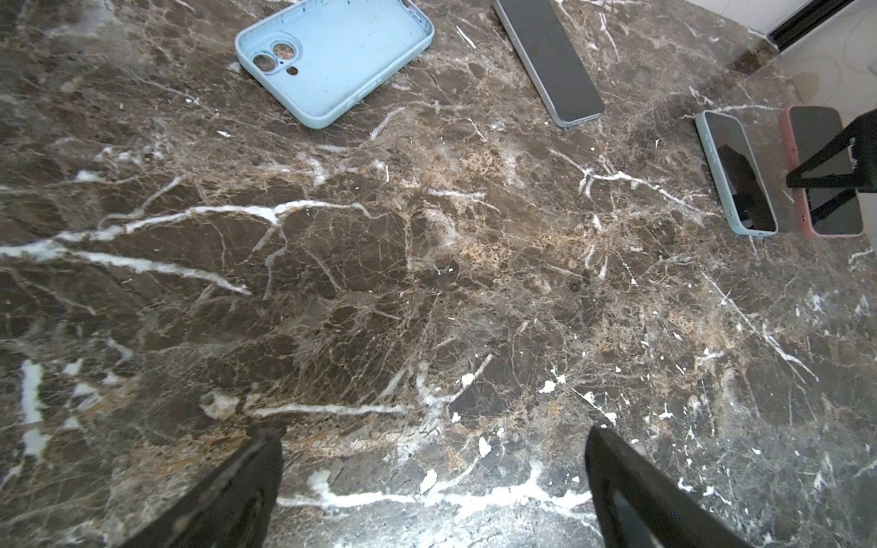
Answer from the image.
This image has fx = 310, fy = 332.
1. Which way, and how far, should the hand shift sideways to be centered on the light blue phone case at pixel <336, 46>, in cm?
7.2cm to the left.
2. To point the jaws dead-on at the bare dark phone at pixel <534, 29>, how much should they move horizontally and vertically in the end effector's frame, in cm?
10.6cm to the right, then 15.6cm up.
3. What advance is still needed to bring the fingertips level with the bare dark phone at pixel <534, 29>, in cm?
32.0cm.
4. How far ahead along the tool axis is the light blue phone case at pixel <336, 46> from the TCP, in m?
0.223m.
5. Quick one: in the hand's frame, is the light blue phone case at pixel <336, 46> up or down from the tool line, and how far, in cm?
12.8cm up.
